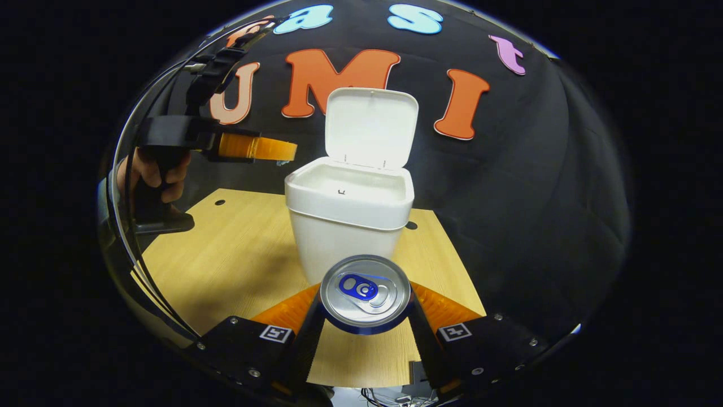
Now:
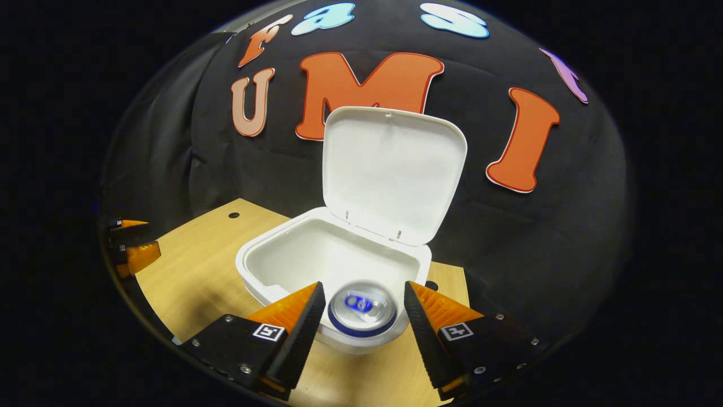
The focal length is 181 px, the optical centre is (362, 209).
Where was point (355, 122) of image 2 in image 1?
[348, 97]
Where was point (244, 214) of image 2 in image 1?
[229, 200]
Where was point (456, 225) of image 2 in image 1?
[418, 171]
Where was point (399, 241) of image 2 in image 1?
[384, 168]
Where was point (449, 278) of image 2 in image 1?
[425, 221]
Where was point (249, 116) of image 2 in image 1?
[231, 106]
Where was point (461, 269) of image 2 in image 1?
[431, 212]
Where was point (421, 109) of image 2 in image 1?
[383, 89]
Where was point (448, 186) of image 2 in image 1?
[411, 128]
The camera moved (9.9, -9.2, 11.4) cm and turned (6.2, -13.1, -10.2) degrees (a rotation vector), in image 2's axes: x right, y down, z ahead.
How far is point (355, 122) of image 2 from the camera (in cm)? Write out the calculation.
Match in image 1: (348, 97)
Lens distortion: too large to triangulate
Estimated depth: about 20.6 cm
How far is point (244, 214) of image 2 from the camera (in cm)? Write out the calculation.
Match in image 1: (229, 200)
Lens distortion: too large to triangulate
Estimated depth: about 69.2 cm
